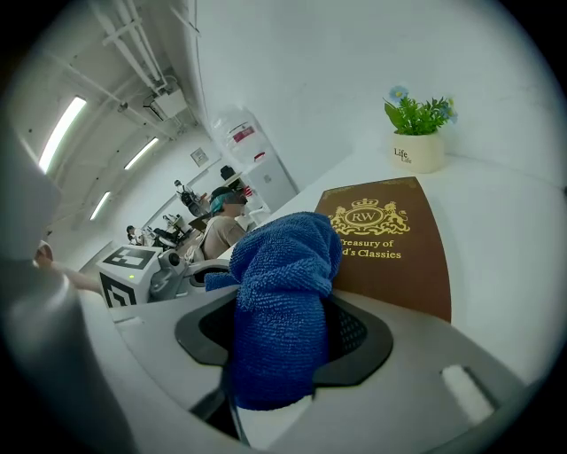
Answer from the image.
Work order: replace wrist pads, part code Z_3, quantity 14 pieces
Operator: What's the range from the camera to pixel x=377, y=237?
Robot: 11.8 centimeters.
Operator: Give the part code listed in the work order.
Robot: Z_3
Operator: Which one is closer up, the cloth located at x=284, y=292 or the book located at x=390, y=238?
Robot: The cloth.
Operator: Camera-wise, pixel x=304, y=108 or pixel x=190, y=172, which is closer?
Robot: Pixel x=304, y=108.
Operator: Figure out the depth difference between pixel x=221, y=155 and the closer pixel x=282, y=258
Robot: 371.4 centimeters.
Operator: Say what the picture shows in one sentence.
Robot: A wide-angle view from a gripper shows a blue cloth at its jaws, with a brown book and a potted plant on a white surface and a person in the room behind.
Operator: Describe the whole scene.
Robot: A gripper holds or presses against a bundled blue cloth above a white surface, with a brown book with gold lettering and a small pot of blue flowers beyond it. To the left is a device with black and white markers, and farther back a person sits in a white-walled room with other equipment. Long ceiling lights and exposed pipes run overhead.
